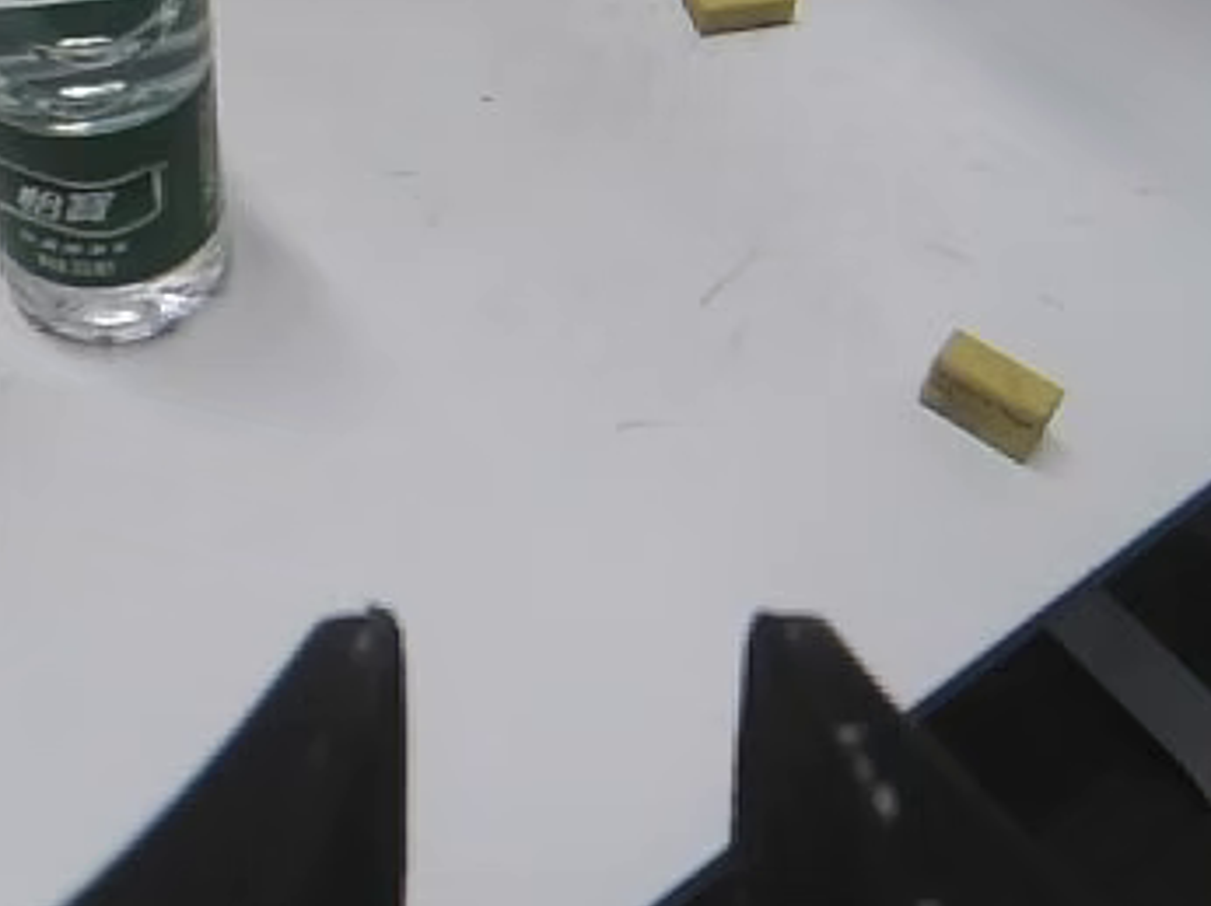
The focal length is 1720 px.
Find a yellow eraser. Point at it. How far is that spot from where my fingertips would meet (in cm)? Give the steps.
Where the fingertips would meet: pixel (565, 726), depth ≈ 12.0 cm
Yellow eraser: pixel (978, 390), depth ≈ 43.5 cm
Ahead = object depth − fingertip depth = 43.5 − 12.0 = 31.5 cm
Right of the fingertips ≈ 11.0 cm
Down from the fingertips ≈ -0.2 cm
Straight-line distance = √(ahead² + right² + down²) = √(31.5² + 11.0² + (-0.2)²) = 33.4 cm
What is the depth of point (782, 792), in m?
0.10
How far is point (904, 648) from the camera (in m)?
0.40
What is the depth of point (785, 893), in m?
0.10
